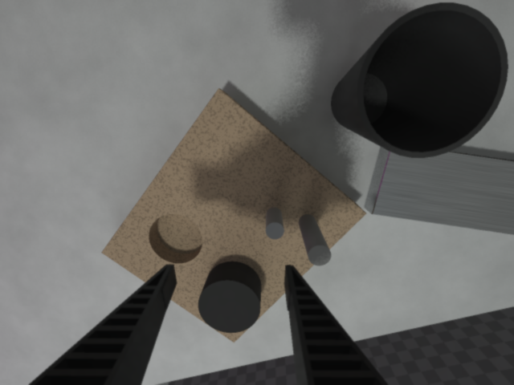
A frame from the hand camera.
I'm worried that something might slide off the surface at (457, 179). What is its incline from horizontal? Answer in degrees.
0
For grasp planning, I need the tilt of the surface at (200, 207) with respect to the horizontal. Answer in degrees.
0
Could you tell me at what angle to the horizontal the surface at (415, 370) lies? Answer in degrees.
90
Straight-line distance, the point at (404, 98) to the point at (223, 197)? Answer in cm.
15.9
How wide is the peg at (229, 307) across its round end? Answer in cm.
5.2
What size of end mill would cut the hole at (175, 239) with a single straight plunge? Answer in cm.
4.9
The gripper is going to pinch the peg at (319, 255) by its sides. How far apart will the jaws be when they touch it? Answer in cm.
1.5
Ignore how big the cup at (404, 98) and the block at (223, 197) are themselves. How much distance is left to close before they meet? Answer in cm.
3.9
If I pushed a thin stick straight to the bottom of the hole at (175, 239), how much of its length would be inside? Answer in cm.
1.8
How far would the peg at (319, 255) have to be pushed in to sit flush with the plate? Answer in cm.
5.6
